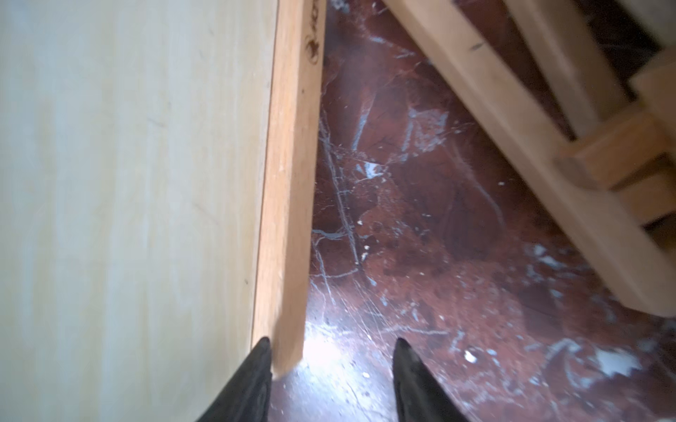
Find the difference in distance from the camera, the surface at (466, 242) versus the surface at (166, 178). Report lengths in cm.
7.2
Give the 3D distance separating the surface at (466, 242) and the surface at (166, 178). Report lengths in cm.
15.6
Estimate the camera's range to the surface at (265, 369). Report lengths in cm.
8.4
